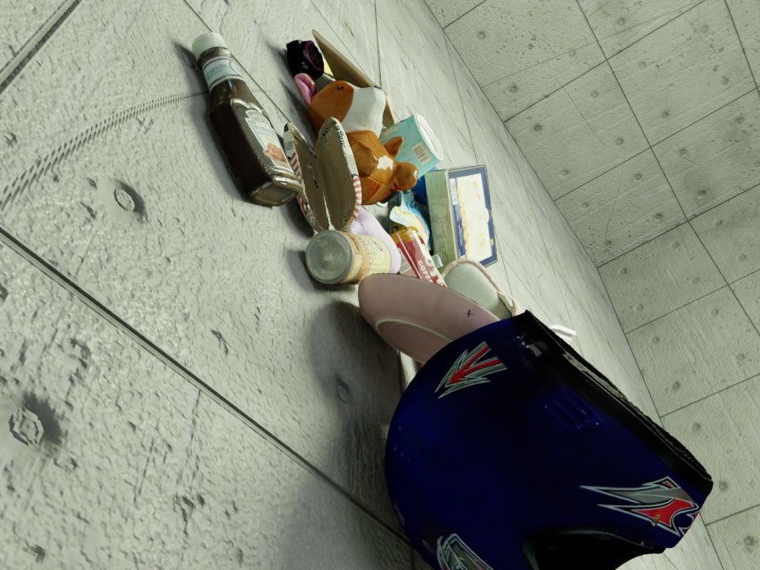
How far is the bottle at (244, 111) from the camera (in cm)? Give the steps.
Endpoints: (199, 35), (280, 205)
True span ≈ 19.9 cm
Apparent span = √((280 - 199)² + (205 - 35)²) = 188 px
Focal length ≈ 730 px
Distance from the camera = focal length · true span / apparent span = 730 · 19.9 / 188 = 77.3 cm
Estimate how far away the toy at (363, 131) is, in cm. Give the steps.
Endpoints: (306, 74), (362, 204)
True span ≈ 19.4 cm
Apparent span = √((362 - 306)² + (204 - 74)²) = 142 px
Distance from the camera = focal length · true span / apparent span = 730 · 19.4 / 142 = 99.7 cm
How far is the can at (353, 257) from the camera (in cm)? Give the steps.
Endpoints: (305, 258), (391, 258)
True span ≈ 9.7 cm
Apparent span = 391 - 305 = 86 px
Distance from the camera = focal length · true span / apparent span = 730 · 9.7 / 86 = 82.3 cm
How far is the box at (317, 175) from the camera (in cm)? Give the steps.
Endpoints: (289, 122), (317, 231)
True span ≈ 13.4 cm
Apparent span = √((317 - 289)² + (231 - 122)²) = 113 px
Distance from the camera = focal length · true span / apparent span = 730 · 13.4 / 113 = 86.6 cm
